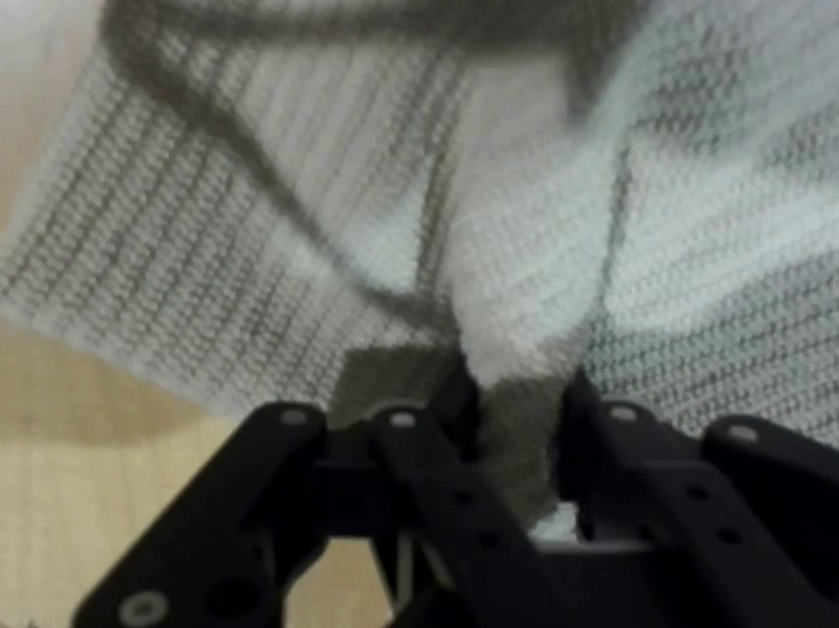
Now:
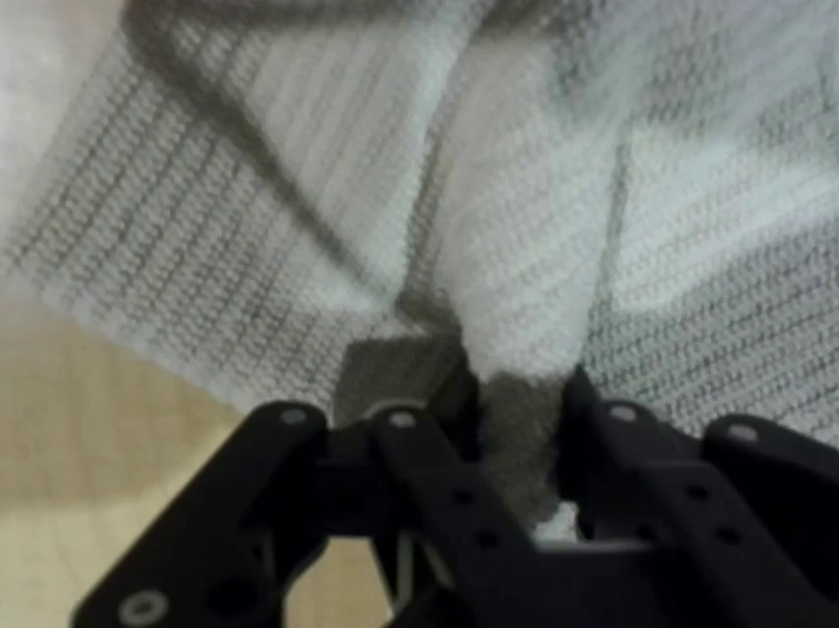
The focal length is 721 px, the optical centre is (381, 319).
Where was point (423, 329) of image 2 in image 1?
moved
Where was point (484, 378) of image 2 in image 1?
moved
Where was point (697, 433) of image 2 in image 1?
moved
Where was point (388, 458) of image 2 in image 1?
on the gripper
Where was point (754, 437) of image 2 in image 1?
on the gripper
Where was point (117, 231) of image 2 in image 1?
moved
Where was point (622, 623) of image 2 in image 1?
on the gripper
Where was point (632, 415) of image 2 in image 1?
on the gripper
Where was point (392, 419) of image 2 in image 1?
on the gripper
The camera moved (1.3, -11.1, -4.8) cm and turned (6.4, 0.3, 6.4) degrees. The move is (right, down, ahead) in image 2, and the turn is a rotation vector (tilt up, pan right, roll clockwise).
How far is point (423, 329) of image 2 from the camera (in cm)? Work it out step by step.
Match in image 1: it moved, so can't triangulate
Depth ≈ 16.2 cm
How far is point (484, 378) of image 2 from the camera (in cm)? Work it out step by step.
Match in image 1: it moved, so can't triangulate
Depth ≈ 14.5 cm
